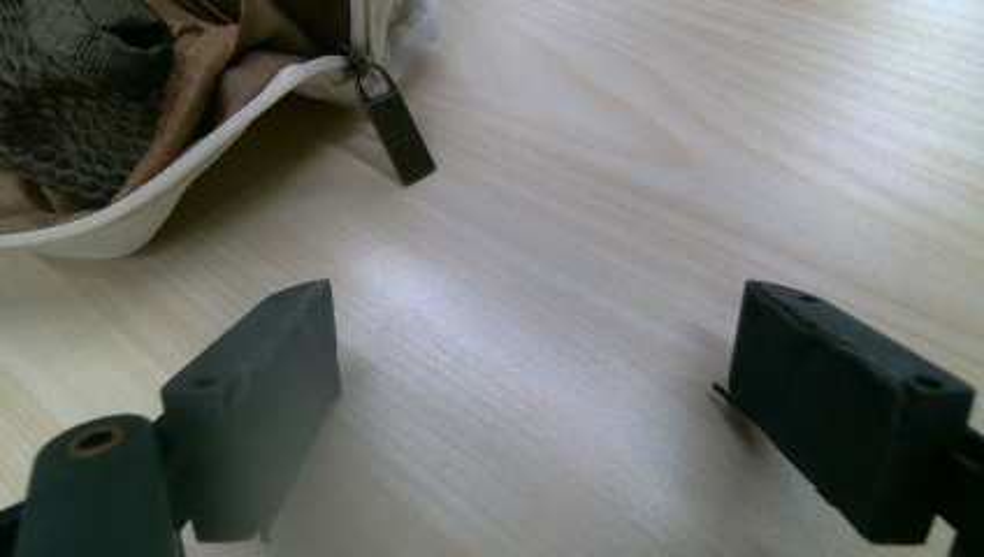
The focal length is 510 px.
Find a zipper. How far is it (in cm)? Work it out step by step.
Position in the image: (384, 105)
Opposite edges: (356, 49), (420, 178)
Size in the image = sqrt((420 - 356)**2 + (178 - 49)**2) = 144 px
Actual size ~ 3.4 cm
Depth = focal length * actual size / size in the image = 510 * 3.4 / 144 = 12.0 cm
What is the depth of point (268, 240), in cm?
12.5
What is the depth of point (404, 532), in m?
0.095
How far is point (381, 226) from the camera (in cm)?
12.7
